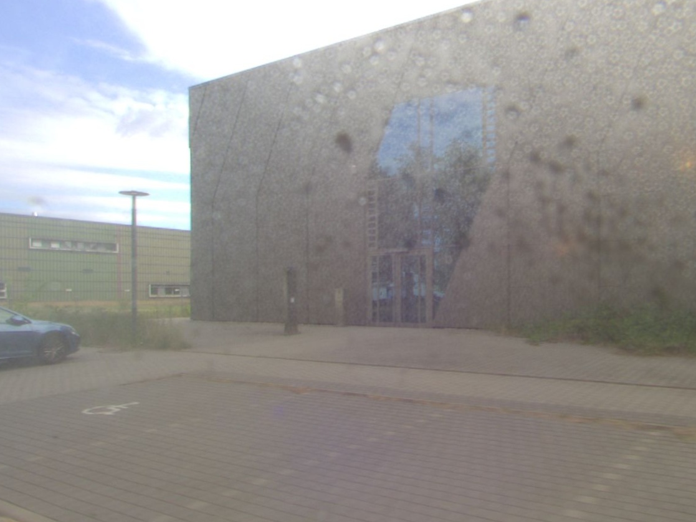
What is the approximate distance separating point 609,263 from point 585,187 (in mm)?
2210

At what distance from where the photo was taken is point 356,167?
72.5 feet

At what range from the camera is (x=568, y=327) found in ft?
49.1

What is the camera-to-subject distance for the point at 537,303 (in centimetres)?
1752

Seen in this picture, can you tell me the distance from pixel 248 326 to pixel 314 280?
9.60ft

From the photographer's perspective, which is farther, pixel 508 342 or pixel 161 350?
pixel 161 350

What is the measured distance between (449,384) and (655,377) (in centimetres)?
343

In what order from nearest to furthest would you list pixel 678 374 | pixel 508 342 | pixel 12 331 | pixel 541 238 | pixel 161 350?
pixel 678 374, pixel 12 331, pixel 508 342, pixel 161 350, pixel 541 238

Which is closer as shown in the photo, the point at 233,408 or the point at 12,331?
the point at 233,408

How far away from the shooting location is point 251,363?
12850mm

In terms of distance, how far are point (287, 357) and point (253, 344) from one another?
3.35m

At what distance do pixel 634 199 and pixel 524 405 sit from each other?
10.4 metres

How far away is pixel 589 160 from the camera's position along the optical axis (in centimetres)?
1675

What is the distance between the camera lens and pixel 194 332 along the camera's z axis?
21217 millimetres

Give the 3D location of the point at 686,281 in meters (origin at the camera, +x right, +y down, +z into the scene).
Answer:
(8.73, 0.49, 14.94)

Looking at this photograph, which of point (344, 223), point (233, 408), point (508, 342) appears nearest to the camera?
point (233, 408)

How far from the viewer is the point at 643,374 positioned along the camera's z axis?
31.9 feet

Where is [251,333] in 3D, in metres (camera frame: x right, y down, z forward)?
(-3.09, 2.29, 20.22)

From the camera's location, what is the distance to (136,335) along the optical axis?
17.6 metres

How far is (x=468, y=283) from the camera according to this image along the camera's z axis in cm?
1904

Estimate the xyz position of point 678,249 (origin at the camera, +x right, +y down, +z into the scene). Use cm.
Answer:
(857, -31, 1512)

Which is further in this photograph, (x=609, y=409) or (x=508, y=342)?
(x=508, y=342)

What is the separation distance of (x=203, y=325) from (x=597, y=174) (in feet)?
51.0
